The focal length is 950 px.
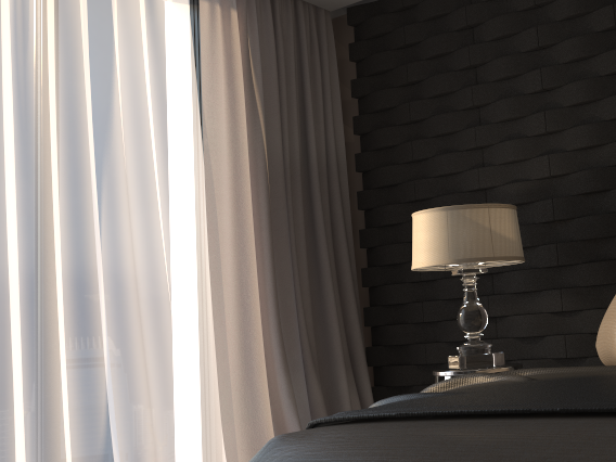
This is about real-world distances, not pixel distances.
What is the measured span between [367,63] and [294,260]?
3.73 feet

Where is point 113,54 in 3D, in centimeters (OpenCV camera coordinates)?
(-77, -71, 399)

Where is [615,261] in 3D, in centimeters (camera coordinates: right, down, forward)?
(128, 14, 388)

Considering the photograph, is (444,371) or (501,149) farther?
(501,149)

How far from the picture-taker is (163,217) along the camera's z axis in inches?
166

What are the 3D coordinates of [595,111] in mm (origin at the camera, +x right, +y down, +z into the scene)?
(1238, -515, 3987)

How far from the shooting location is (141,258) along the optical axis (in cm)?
407

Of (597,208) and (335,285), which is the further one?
(335,285)

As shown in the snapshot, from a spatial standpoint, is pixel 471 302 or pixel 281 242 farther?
pixel 281 242

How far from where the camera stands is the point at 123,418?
12.9 ft

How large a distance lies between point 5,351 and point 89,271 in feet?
1.45

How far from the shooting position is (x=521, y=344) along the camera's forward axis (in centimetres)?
425

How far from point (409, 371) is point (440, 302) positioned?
39 cm

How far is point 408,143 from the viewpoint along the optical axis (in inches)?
187

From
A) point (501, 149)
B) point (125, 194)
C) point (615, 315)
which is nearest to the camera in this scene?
point (615, 315)

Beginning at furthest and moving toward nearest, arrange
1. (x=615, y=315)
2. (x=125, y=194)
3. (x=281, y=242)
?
(x=281, y=242) → (x=125, y=194) → (x=615, y=315)

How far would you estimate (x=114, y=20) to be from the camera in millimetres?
4006

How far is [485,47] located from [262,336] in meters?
1.69

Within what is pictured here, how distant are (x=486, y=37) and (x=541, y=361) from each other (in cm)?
154

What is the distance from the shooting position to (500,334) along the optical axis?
171 inches

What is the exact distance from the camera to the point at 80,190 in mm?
3817

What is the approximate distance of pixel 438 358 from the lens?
4.58 meters

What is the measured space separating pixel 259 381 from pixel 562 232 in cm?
148
